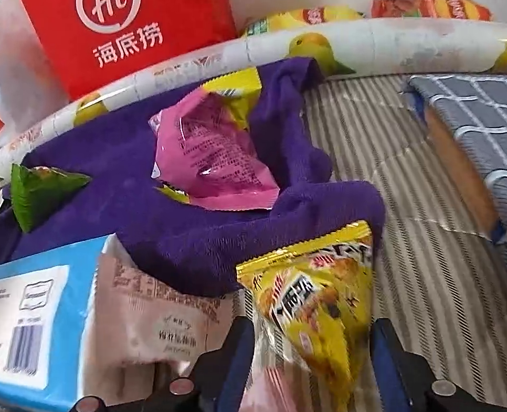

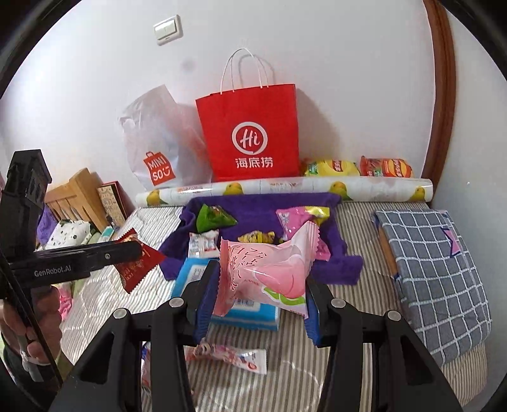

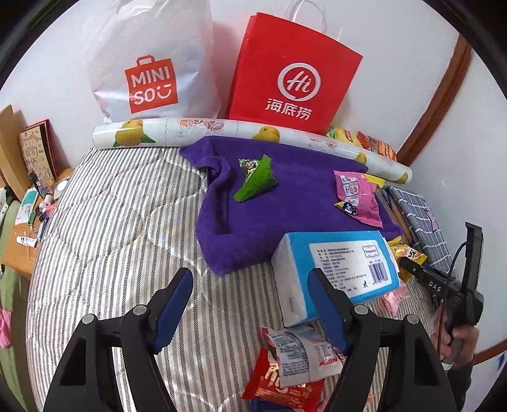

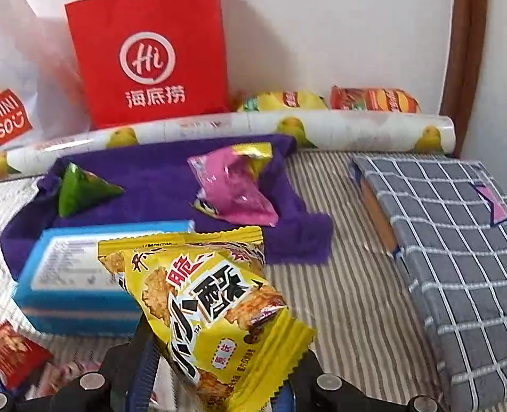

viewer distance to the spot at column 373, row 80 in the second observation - 14.2 in
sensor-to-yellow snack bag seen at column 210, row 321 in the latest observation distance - 3.2 in
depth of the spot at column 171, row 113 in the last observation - 19.5 in
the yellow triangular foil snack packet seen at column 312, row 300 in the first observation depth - 4.2 in
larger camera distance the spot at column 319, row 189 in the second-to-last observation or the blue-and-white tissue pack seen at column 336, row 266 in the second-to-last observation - The spot at column 319, row 189 in the second-to-last observation
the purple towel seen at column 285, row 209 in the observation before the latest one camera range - 11.3 in
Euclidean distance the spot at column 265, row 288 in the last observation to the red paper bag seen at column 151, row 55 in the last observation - 17.6 in
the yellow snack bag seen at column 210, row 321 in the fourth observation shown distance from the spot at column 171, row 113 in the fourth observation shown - 18.3 in
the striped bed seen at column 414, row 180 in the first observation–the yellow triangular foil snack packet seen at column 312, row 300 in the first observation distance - 5.5 in
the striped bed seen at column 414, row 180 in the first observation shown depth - 7.9 in
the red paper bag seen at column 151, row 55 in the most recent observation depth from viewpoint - 16.9 in
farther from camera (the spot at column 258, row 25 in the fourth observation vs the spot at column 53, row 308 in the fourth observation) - The spot at column 258, row 25 in the fourth observation
